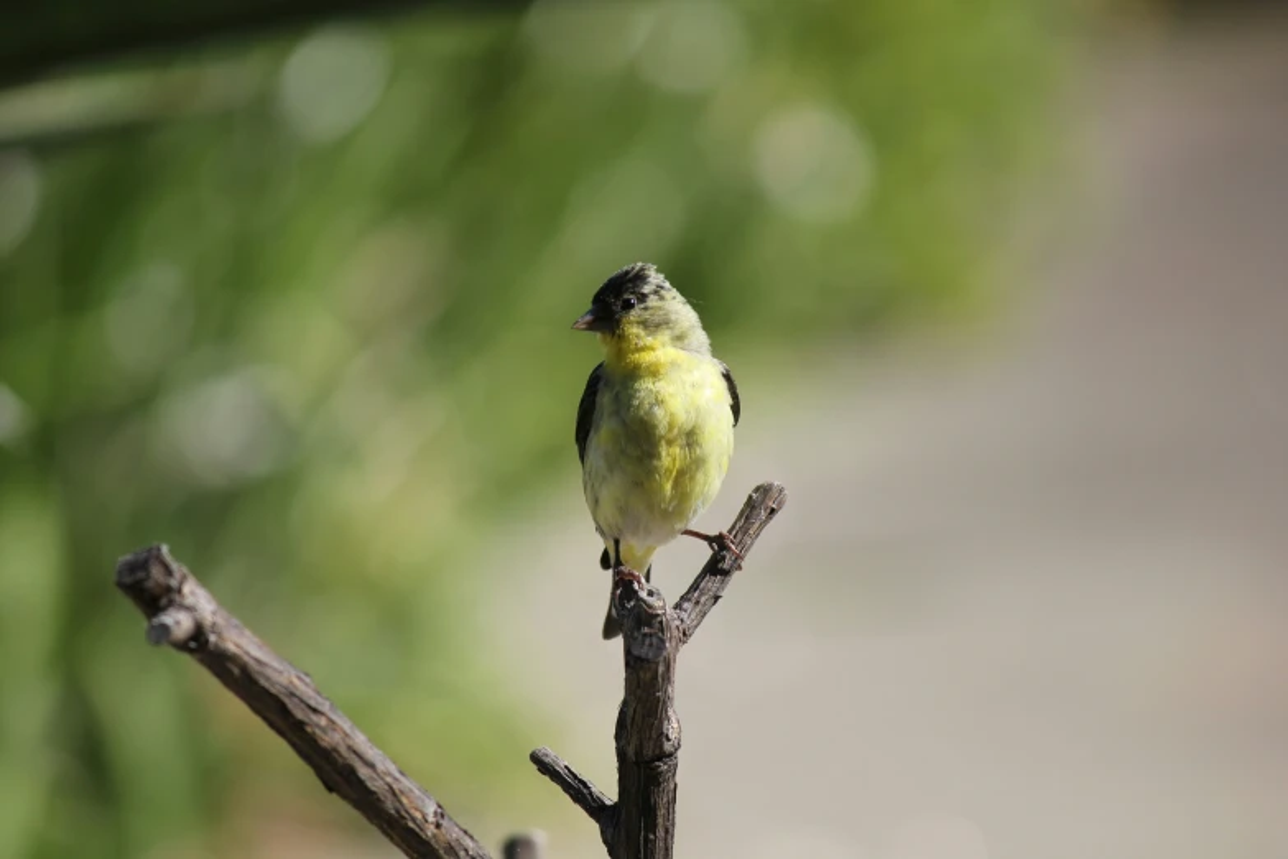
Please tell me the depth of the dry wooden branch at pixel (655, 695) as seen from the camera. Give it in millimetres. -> That's 552mm.
